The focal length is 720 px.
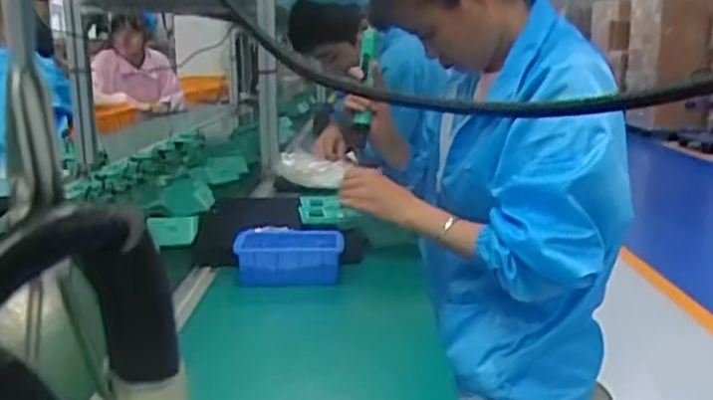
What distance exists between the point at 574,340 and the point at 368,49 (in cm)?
58.8

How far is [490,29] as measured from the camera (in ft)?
3.761

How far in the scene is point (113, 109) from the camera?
2770 millimetres

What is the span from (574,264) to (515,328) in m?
0.164

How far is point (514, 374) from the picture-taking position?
104.8 cm

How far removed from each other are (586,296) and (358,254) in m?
0.350

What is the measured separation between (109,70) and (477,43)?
164.4 cm

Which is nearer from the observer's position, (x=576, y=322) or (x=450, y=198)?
(x=576, y=322)

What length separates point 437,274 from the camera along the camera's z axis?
1139 mm

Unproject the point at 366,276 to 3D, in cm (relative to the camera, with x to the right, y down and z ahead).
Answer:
(1.5, 10.9, 103.9)

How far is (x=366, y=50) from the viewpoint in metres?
1.253

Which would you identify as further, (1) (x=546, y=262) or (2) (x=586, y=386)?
(2) (x=586, y=386)

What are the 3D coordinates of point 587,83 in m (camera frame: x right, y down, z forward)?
(0.324, -0.165, 1.018)

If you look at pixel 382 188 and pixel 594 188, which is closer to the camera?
pixel 594 188

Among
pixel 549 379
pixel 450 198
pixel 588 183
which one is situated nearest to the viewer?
pixel 588 183

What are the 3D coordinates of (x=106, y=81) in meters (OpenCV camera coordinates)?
(-0.873, -0.415, 2.522)

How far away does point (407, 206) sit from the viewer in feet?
3.679

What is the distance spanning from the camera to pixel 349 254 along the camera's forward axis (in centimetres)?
115.6

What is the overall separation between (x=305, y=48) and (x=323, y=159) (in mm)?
285

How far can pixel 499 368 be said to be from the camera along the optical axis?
105.0cm

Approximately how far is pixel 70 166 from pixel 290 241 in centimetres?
87.4

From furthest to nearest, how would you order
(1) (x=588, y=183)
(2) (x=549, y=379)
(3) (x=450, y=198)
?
1. (3) (x=450, y=198)
2. (2) (x=549, y=379)
3. (1) (x=588, y=183)

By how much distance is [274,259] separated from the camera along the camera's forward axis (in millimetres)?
959
